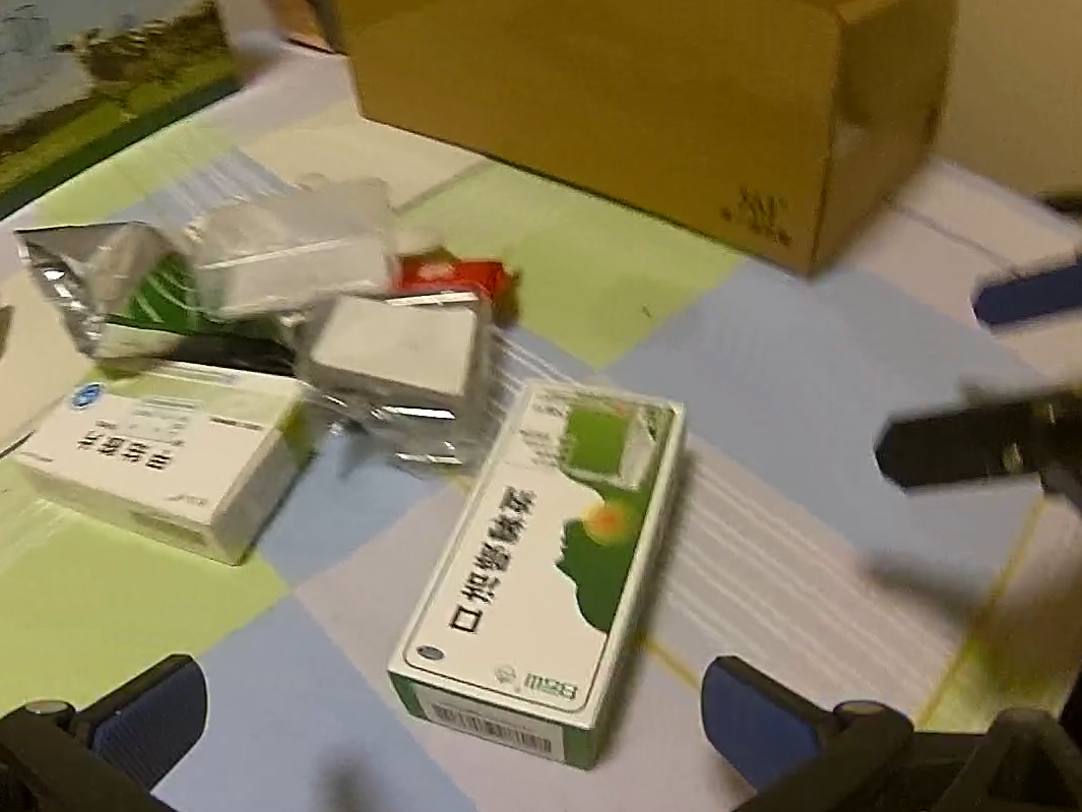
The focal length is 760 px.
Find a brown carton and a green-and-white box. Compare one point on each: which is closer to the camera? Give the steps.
Brown carton: pixel (744, 77), depth ≈ 26.8 cm
Green-and-white box: pixel (512, 650), depth ≈ 18.9 cm
Compare the depths: 18.9 < 26.8
Answer: green-and-white box
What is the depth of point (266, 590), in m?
0.251
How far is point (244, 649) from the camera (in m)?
0.236
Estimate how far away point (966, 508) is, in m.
0.227
